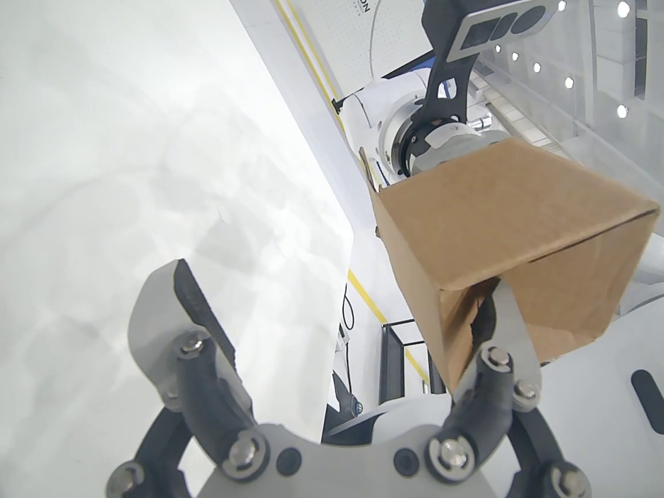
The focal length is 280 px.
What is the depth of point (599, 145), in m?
4.17
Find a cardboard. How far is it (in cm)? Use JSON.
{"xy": [514, 211], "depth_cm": 9.8}
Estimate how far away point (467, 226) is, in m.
0.10
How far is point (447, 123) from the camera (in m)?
0.21
